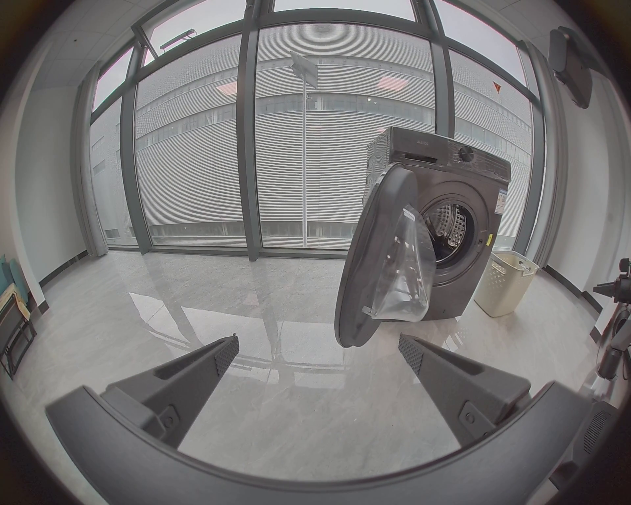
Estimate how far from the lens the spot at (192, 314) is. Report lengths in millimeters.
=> Around 798 millimeters.
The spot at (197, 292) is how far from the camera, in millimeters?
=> It's roughly 970 millimeters from the lens.
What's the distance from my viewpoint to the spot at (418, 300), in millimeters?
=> Depth: 277 millimeters.
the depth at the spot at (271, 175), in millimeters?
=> Approximately 1246 millimeters.
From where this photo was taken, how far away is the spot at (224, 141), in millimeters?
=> Depth: 1108 millimeters.
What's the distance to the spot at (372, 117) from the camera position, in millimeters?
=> Approximately 1011 millimeters.
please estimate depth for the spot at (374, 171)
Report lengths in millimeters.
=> Depth: 671 millimeters.
